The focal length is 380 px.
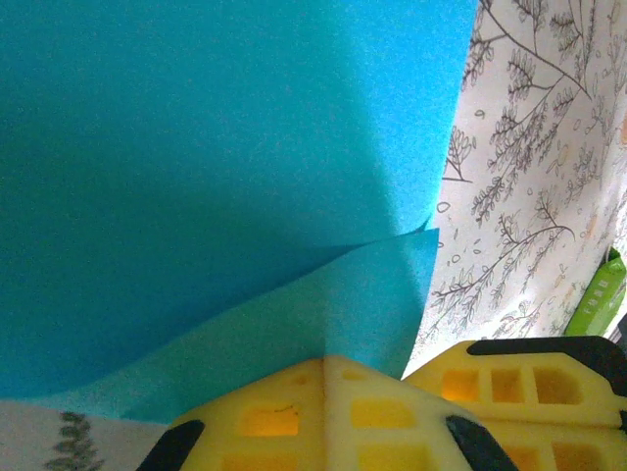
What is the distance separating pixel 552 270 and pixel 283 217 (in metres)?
0.187

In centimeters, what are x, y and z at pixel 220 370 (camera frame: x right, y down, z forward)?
(-1.8, 2.5, 7.1)

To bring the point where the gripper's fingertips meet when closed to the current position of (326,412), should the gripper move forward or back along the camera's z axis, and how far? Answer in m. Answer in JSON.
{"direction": "back", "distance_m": 0.028}

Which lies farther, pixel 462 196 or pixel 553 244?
pixel 553 244

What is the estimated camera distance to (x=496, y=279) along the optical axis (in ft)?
0.499

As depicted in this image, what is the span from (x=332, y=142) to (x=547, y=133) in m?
0.109

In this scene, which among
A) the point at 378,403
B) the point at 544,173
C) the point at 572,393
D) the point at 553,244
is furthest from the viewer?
the point at 553,244

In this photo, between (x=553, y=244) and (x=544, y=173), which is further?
(x=553, y=244)

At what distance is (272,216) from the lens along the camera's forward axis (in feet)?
0.222

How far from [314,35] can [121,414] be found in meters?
0.070

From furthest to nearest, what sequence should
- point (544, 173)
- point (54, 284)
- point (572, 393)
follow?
point (544, 173), point (572, 393), point (54, 284)

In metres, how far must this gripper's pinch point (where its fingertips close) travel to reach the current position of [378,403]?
0.025

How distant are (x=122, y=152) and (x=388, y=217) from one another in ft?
0.190

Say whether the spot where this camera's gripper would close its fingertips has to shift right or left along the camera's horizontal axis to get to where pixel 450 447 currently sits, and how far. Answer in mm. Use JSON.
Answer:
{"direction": "right", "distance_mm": 18}

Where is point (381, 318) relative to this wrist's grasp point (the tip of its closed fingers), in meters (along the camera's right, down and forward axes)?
(0.015, -0.013, 0.007)

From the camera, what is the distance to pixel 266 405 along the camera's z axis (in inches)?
2.79

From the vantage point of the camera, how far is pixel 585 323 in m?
0.267

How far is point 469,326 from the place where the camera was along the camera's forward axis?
15.0cm

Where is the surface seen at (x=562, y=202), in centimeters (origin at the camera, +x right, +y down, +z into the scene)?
(11.5, -1.6, 17.7)

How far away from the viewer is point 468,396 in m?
0.113

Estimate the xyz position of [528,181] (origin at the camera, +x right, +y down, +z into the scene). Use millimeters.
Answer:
(79, -21, 142)

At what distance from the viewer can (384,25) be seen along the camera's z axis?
7.0 centimetres

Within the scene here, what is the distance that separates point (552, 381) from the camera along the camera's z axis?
4.05 inches

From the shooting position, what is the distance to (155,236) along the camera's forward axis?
0.056 metres

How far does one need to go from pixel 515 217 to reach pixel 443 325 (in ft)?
0.169

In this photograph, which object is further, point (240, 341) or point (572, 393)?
point (572, 393)

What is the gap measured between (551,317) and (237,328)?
228mm
